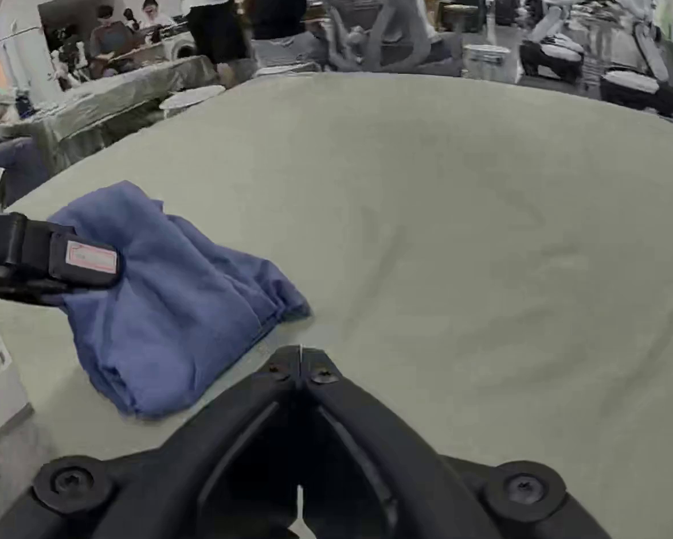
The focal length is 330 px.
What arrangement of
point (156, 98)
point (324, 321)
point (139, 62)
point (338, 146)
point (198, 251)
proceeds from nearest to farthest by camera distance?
point (198, 251) → point (324, 321) → point (338, 146) → point (156, 98) → point (139, 62)

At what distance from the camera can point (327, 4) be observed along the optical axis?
0.983 m

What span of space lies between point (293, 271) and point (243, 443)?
0.839 feet

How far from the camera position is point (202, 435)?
0.067 meters

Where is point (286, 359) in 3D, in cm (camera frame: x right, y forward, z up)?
(-1.6, 10.5, -3.0)

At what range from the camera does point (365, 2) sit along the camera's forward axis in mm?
898

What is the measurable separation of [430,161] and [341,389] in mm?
445

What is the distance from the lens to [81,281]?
188mm

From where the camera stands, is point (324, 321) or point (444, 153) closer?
point (324, 321)

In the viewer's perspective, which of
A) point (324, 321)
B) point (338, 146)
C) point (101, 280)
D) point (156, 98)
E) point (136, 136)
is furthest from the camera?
point (156, 98)

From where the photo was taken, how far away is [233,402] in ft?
0.265

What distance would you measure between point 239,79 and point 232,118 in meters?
1.307

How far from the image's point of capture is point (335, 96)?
0.767 meters

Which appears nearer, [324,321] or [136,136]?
[324,321]

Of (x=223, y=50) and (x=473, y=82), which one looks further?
(x=223, y=50)

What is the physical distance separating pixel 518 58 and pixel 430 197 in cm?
375.3

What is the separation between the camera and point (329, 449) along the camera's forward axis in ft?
0.261

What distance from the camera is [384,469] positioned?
62 millimetres

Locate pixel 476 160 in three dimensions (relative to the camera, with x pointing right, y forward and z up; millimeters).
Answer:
(219, 454, 158)

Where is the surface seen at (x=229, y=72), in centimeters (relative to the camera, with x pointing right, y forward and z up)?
(-65.5, 167.9, 120.2)

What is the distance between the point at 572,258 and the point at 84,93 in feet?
6.450

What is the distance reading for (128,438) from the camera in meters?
0.198

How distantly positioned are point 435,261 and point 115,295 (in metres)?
0.285
